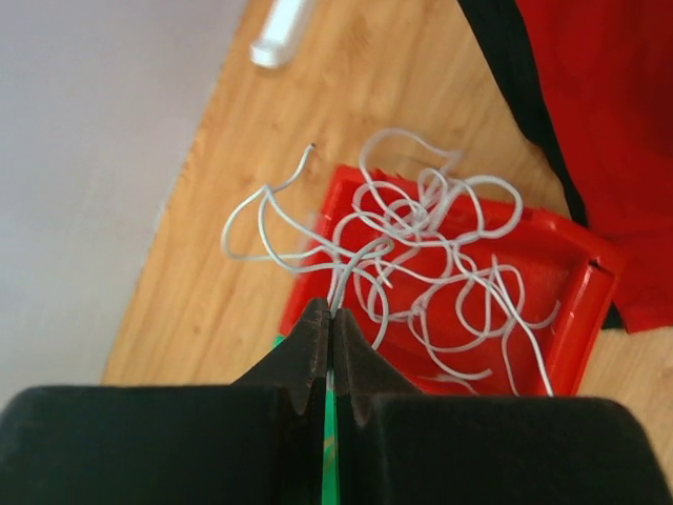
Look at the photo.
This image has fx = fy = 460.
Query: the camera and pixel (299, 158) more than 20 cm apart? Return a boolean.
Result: true
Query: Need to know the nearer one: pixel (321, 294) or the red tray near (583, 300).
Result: The closer one is the red tray near (583, 300).
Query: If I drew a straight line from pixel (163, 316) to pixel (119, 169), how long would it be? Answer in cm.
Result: 14.7 cm or so.
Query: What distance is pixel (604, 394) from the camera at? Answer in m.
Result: Close to 0.284 m.
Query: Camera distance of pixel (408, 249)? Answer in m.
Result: Somewhere near 0.305 m.
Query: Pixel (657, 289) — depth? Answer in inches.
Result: 10.7 in.
